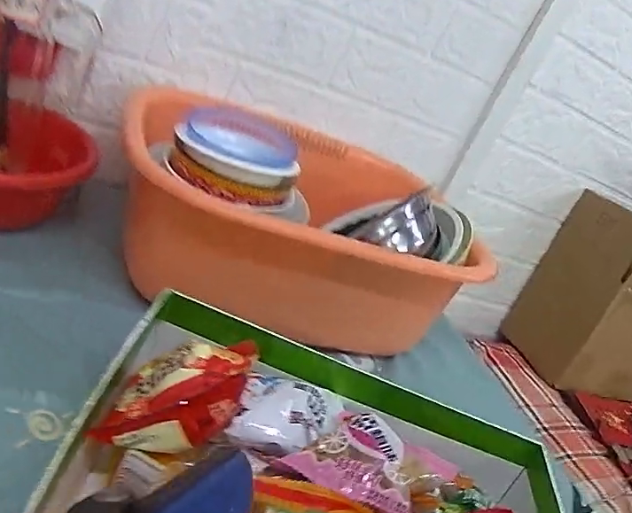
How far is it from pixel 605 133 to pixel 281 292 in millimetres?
553

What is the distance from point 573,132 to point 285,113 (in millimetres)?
377

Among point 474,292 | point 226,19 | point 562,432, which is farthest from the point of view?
point 474,292

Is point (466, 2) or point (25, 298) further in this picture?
point (466, 2)

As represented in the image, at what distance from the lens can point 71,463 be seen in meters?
0.28

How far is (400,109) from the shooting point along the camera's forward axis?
2.350ft

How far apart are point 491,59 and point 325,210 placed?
0.25 m

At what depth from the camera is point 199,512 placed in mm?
112

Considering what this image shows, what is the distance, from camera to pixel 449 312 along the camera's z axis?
899mm

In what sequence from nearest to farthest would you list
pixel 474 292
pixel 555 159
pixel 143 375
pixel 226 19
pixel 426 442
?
pixel 143 375 < pixel 426 442 < pixel 226 19 < pixel 555 159 < pixel 474 292

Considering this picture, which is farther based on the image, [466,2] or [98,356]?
[466,2]

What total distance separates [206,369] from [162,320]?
0.11m

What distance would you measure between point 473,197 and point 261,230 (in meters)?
0.43

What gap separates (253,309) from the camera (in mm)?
492

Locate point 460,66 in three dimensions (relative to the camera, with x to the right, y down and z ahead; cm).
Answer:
(15.5, -21.5, 70.6)

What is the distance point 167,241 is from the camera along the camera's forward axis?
466 millimetres

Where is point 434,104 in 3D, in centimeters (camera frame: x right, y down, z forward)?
(12.9, -17.3, 72.2)

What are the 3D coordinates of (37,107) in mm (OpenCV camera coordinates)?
(-250, -130, 536)

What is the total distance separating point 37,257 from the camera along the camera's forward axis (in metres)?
0.49

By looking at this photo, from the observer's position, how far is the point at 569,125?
0.79 metres

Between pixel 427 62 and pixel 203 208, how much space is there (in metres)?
0.38

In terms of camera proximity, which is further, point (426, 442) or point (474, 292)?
point (474, 292)

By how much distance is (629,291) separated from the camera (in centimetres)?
76.0
